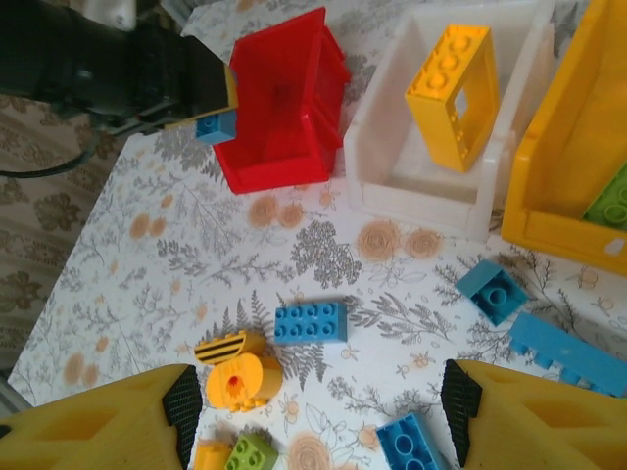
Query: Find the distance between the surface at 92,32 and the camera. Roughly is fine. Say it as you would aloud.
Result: twenty-three centimetres
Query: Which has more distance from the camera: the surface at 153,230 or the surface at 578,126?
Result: the surface at 153,230
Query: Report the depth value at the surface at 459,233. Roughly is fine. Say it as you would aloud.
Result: twenty-nine centimetres
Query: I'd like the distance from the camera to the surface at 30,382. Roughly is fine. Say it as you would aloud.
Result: fifty-three centimetres
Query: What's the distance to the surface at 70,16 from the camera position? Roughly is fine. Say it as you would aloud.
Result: twenty-two centimetres
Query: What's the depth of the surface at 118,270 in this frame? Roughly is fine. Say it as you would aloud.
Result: fifty-three centimetres
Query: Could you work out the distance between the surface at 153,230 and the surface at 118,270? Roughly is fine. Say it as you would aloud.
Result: eight centimetres
